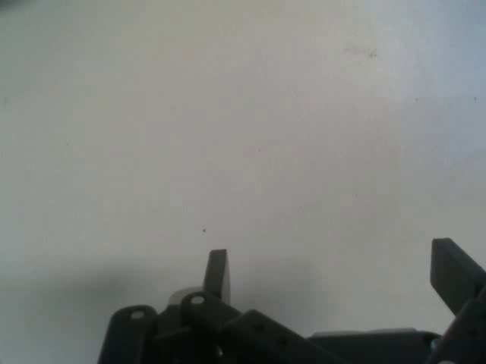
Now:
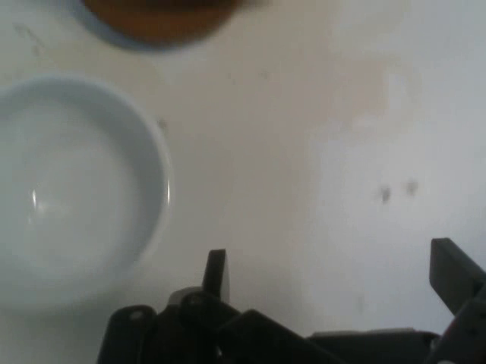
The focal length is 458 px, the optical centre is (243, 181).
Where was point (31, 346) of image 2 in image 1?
out of view
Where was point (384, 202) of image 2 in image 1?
out of view
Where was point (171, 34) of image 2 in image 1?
out of view
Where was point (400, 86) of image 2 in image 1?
out of view
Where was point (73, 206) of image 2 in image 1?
out of view
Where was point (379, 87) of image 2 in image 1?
out of view
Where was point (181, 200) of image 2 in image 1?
out of view
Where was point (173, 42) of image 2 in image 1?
out of view
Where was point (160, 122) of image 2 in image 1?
out of view
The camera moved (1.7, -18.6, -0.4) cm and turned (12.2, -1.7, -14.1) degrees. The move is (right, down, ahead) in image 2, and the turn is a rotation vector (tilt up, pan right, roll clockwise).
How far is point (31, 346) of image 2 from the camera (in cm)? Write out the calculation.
Match in image 1: out of view, so can't triangulate
Depth: about 31.8 cm
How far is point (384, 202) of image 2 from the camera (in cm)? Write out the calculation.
Match in image 1: out of view, so can't triangulate
Depth: about 32.7 cm
